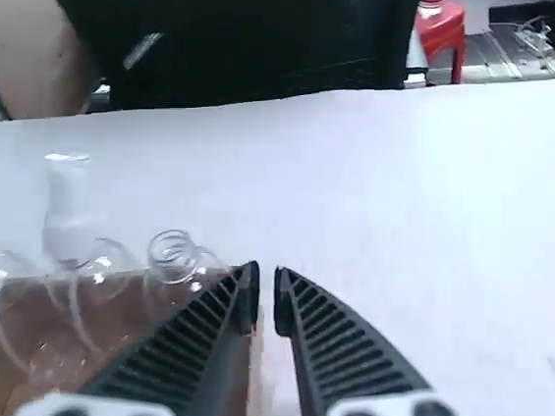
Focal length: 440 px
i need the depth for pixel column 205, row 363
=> 9.3 cm
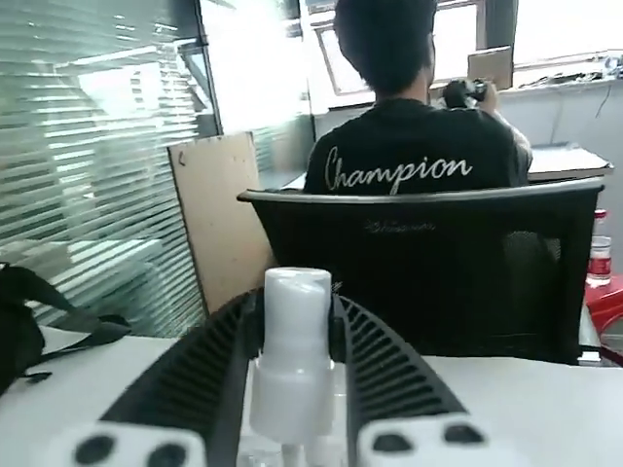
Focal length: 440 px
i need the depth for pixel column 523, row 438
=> 41.2 cm
